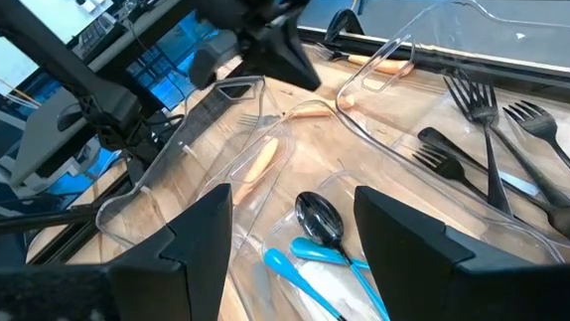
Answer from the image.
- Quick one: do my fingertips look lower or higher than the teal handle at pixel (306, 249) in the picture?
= higher
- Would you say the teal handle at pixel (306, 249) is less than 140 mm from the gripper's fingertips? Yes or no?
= no
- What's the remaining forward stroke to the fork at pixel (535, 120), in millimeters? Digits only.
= 197
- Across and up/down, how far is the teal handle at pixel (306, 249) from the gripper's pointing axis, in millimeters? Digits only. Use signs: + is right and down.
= [26, 168]
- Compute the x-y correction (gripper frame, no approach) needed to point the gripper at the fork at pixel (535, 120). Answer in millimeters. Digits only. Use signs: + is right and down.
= [241, 32]
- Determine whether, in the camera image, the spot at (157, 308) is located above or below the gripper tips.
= below
